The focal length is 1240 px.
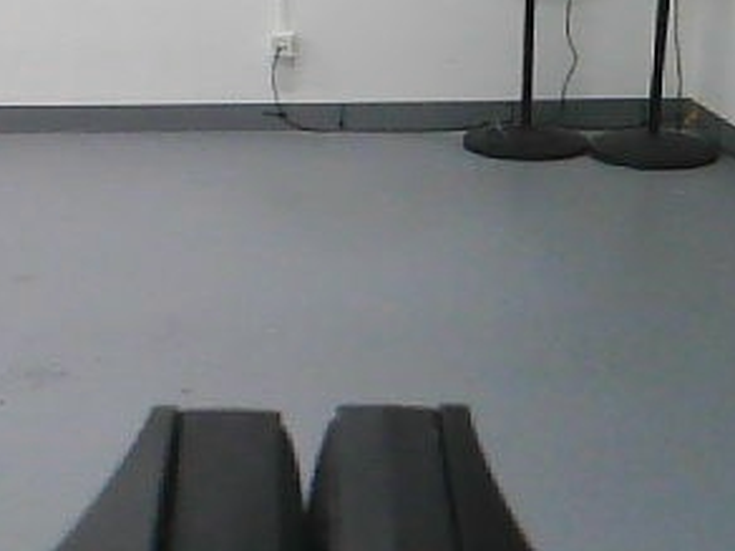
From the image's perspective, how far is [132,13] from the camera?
12.901 ft

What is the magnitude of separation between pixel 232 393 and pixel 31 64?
2.14m

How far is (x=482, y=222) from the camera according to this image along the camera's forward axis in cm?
319.1

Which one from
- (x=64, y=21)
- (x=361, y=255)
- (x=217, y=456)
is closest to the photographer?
(x=217, y=456)

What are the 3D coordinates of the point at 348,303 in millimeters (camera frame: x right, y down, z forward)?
(-38, 58, 2648)

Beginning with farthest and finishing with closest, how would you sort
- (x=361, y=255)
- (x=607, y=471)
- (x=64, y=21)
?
(x=64, y=21), (x=361, y=255), (x=607, y=471)

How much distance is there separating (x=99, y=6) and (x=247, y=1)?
47.5cm

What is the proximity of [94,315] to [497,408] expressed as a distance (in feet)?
2.89

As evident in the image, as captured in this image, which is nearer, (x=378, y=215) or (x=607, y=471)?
(x=607, y=471)

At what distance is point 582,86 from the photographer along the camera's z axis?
405.0 centimetres

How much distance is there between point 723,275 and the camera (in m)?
2.84

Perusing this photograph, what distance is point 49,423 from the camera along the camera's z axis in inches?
83.77

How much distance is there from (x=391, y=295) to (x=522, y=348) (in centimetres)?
36.7

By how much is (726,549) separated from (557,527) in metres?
0.23

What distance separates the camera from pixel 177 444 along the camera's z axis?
0.12 meters

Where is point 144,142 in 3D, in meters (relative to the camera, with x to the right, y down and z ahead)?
(-0.704, -0.423, 3.925)

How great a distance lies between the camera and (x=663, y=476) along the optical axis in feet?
6.54

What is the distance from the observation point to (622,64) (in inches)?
158.82

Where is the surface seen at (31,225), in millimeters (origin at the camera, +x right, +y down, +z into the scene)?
(-847, -127, 3135)

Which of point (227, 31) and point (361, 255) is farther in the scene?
point (227, 31)

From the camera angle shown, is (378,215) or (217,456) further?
(378,215)

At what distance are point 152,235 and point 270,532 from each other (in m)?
2.99

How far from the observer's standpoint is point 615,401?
2.25 metres
